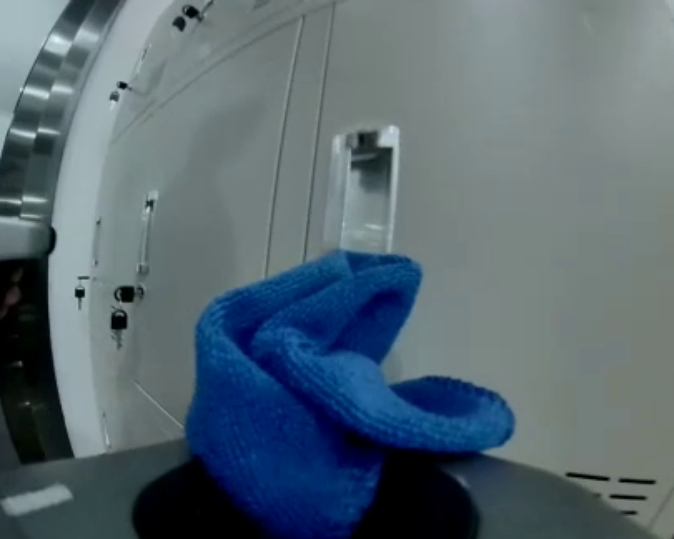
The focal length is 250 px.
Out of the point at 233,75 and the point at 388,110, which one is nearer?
the point at 388,110

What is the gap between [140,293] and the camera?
0.273 meters

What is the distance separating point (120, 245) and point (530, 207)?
49.1 cm

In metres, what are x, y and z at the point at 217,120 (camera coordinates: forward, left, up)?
(0.220, 0.117, 0.153)

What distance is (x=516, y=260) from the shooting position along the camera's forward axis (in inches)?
4.29

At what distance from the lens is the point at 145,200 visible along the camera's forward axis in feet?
0.933

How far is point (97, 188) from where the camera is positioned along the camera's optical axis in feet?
1.442

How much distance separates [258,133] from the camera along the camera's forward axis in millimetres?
189

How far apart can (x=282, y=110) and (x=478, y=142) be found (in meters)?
0.143

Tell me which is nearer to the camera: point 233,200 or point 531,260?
point 531,260

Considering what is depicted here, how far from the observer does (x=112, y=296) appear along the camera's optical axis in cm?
33.5

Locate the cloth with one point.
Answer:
(312, 401)

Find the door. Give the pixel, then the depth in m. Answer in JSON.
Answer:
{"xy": [528, 202], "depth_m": 0.107}

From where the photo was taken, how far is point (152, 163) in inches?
11.28

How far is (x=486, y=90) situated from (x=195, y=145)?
263mm

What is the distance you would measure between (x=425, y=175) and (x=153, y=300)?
1.002 ft

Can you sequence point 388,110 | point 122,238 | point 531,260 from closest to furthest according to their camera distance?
point 531,260
point 388,110
point 122,238

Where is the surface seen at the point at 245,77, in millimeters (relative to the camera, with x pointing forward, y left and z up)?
(206, 84, 190)

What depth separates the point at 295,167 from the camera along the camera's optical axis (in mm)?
169
